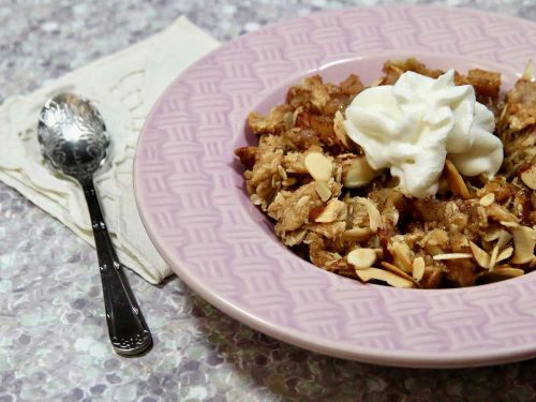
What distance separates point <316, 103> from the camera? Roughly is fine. 0.52 meters
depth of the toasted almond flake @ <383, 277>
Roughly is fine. 0.45 meters
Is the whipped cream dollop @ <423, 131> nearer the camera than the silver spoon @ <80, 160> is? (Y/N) Y
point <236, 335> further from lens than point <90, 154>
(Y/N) N
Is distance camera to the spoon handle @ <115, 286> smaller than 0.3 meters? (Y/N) N
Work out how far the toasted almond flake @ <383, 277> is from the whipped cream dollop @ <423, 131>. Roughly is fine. 0.07 meters
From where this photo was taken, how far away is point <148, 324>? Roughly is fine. 0.49 meters
